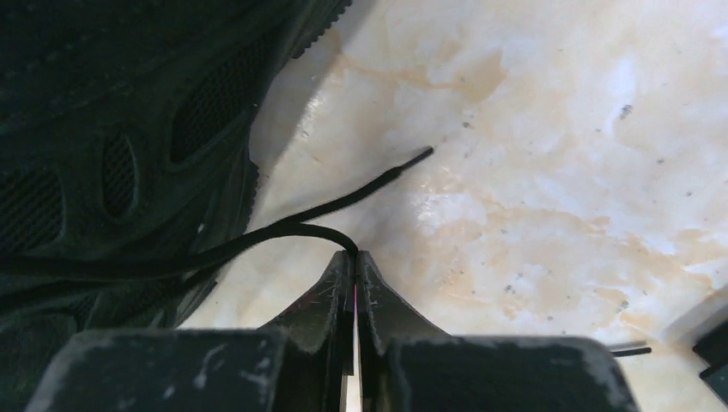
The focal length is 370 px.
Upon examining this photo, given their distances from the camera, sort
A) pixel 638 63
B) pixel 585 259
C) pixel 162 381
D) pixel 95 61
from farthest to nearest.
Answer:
1. pixel 585 259
2. pixel 638 63
3. pixel 95 61
4. pixel 162 381

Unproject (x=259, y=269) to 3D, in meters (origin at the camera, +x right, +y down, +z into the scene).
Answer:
(-0.045, 0.026, 0.160)

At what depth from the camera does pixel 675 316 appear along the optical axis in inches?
6.45

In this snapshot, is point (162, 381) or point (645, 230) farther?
point (645, 230)

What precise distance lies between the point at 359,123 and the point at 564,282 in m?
0.111

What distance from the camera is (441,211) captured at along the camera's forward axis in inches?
5.98

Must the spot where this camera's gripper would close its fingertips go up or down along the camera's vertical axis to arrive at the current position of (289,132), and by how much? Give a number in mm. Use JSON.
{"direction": "up", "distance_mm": 50}

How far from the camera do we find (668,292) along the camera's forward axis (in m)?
0.161

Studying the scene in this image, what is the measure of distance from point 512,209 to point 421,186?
1.54 inches

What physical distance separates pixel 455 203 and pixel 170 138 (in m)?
0.107

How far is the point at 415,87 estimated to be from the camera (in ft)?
0.455

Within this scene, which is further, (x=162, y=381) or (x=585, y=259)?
(x=585, y=259)

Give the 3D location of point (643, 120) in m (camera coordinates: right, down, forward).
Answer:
(0.107, -0.034, 0.141)

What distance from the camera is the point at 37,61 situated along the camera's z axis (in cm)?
5.5

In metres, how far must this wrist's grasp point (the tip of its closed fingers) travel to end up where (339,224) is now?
0.016

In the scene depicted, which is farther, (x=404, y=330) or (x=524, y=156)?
(x=524, y=156)

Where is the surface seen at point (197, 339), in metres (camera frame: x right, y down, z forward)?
(-0.015, 0.012, 0.033)

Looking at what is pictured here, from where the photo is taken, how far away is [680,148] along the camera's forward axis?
0.144 meters

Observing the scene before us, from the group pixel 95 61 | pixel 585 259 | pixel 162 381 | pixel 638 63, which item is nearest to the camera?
pixel 162 381

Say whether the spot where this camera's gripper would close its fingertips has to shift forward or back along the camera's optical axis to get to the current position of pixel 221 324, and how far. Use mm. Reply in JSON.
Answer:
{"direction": "forward", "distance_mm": 19}

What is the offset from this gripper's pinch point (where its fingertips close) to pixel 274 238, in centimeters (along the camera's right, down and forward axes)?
(-3.3, -0.8, 0.5)

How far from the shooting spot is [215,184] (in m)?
0.112

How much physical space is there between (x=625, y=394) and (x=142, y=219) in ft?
0.328

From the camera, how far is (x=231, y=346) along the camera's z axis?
0.032 metres

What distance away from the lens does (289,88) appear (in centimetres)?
13.9

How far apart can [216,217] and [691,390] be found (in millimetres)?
227

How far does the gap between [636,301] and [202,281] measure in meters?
0.184
